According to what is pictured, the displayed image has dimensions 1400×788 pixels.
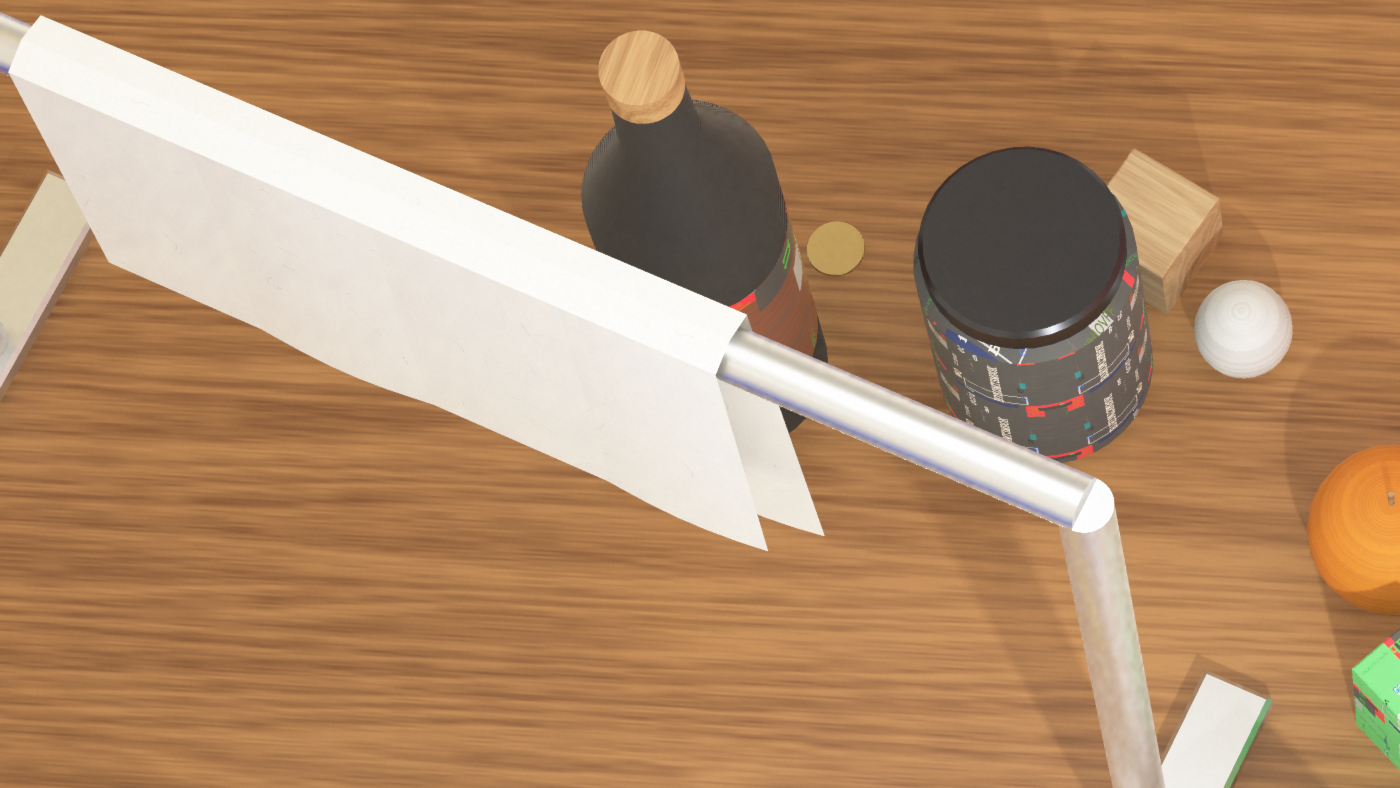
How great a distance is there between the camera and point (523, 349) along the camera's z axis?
210.0 cm

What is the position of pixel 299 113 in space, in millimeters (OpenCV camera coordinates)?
(-170, -119, 2555)

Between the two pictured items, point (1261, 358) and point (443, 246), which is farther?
point (1261, 358)

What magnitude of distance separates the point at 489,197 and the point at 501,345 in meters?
0.43

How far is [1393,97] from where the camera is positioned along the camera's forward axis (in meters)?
2.50

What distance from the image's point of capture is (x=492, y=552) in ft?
8.11

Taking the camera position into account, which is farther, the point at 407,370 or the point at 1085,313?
the point at 1085,313

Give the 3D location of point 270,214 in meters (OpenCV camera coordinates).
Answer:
(-0.150, -0.062, 2.098)

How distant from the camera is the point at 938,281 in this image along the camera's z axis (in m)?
2.34

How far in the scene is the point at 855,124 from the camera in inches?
99.25

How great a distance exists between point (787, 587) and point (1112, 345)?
0.18 meters

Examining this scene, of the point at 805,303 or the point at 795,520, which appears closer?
the point at 795,520

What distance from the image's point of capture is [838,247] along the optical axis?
8.201 feet

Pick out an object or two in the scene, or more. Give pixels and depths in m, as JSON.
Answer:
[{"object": "coin", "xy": [835, 249], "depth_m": 2.499}, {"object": "block", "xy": [1166, 225], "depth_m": 2.442}]

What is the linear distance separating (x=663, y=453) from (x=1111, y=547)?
0.19m

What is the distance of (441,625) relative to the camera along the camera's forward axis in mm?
2464

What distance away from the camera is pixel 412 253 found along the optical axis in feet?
6.76

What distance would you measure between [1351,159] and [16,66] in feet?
2.10
